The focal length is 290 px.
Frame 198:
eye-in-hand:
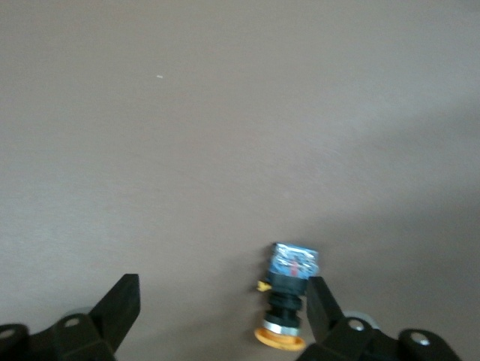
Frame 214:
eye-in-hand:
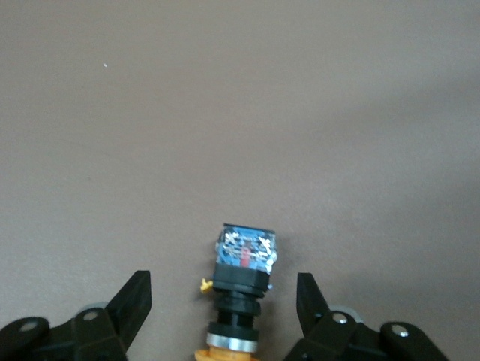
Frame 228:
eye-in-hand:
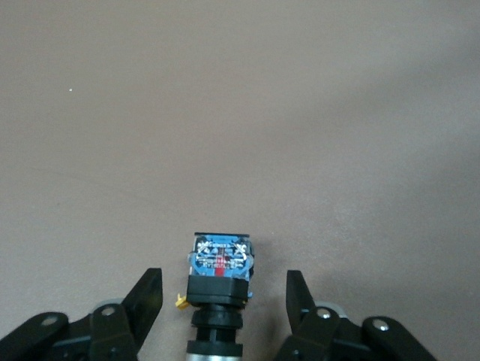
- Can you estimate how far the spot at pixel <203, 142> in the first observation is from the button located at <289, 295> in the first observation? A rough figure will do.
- The Euclidean distance from the button located at <289, 295> in the first observation to the spot at pixel <203, 142> in the first observation measures 15 centimeters.
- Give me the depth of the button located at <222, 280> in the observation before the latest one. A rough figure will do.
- The range from the camera to the button located at <222, 280> in the observation before the latest one is 16 centimeters.
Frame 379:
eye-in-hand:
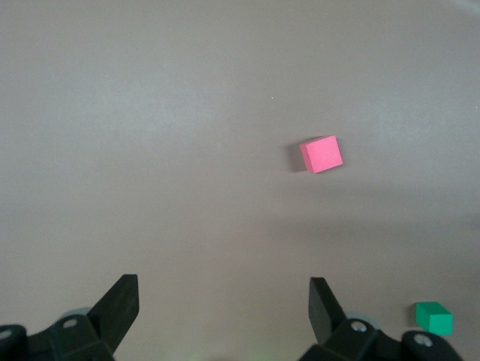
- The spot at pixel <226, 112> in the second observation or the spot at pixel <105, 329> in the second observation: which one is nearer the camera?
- Looking at the spot at pixel <226, 112> in the second observation and the spot at pixel <105, 329> in the second observation, what sits nearer the lens is the spot at pixel <105, 329> in the second observation.
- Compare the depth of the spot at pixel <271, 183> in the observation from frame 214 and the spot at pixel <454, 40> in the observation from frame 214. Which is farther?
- Seen from the camera, of the spot at pixel <271, 183> in the observation from frame 214 and the spot at pixel <454, 40> in the observation from frame 214 the further one is the spot at pixel <454, 40> in the observation from frame 214.
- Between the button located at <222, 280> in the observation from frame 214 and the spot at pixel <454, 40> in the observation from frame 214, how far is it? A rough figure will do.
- The vector from the spot at pixel <454, 40> in the observation from frame 214 to the button located at <222, 280> in the observation from frame 214 has a length of 30 centimeters.
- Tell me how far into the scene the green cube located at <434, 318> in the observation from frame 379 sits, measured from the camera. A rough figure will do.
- The z-distance from the camera to the green cube located at <434, 318> in the observation from frame 379 is 63 centimeters.
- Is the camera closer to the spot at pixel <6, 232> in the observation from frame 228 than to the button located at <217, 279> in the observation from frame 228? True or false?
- False.
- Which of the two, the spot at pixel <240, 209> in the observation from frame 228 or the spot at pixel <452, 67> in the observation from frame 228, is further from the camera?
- Of the two, the spot at pixel <240, 209> in the observation from frame 228 and the spot at pixel <452, 67> in the observation from frame 228, the farther is the spot at pixel <452, 67> in the observation from frame 228.
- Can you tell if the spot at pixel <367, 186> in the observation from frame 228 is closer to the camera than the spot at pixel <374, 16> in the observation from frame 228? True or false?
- True.
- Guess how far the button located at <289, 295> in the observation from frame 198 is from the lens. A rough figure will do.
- The range from the camera to the button located at <289, 295> in the observation from frame 198 is 22 centimeters.
